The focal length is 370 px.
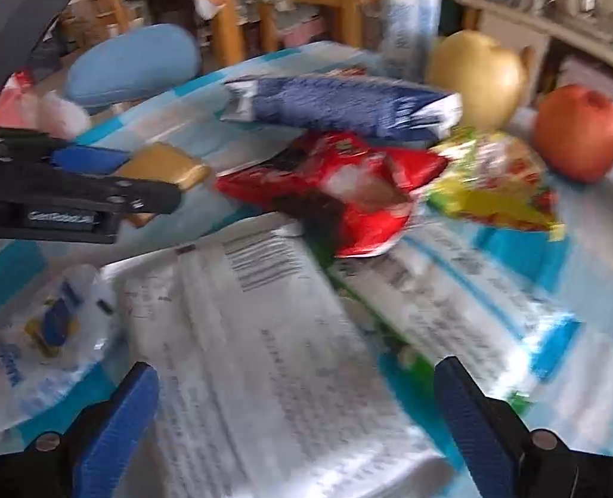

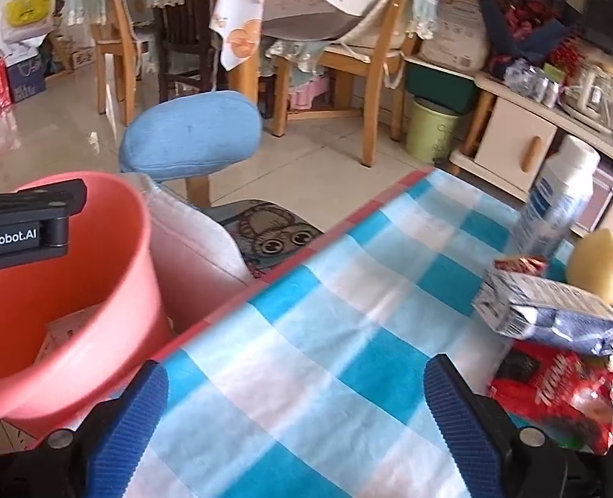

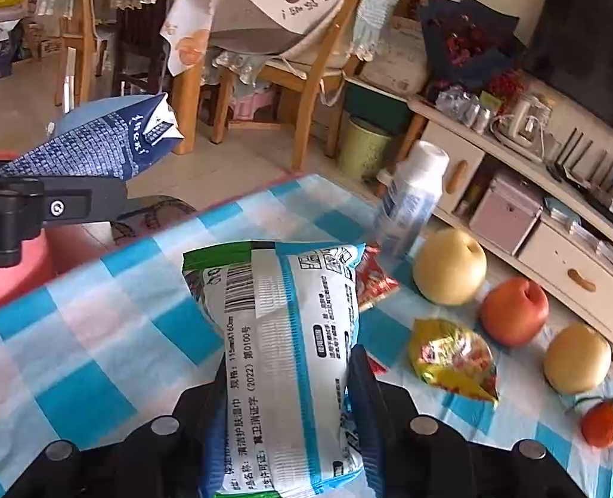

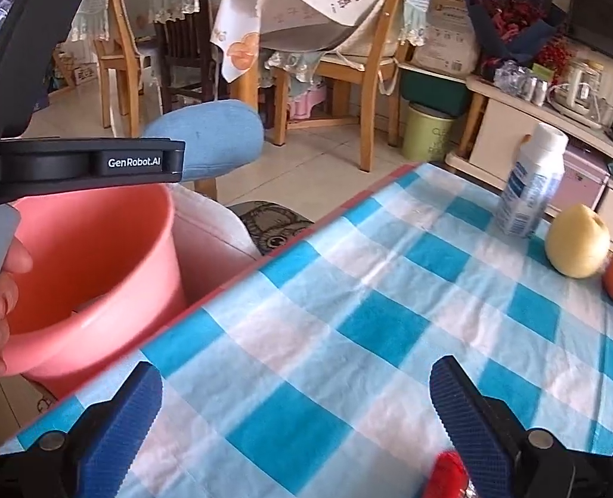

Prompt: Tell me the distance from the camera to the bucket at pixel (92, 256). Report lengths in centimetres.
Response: 36.1

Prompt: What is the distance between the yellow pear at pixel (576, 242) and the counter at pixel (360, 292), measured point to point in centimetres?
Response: 24.4

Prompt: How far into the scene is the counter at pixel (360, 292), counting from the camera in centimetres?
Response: 29.8

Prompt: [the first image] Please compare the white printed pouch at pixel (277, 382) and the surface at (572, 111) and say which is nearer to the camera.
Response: white printed pouch at pixel (277, 382)

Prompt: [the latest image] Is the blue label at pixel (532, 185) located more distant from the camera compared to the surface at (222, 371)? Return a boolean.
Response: true

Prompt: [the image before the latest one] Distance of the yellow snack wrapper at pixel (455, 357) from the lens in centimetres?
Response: 29.4

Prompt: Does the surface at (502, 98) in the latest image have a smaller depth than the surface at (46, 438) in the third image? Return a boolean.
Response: false

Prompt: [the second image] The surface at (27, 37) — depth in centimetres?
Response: 184.8

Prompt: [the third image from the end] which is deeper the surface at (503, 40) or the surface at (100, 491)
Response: surface at (503, 40)

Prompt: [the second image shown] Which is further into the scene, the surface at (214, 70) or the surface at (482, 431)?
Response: surface at (214, 70)

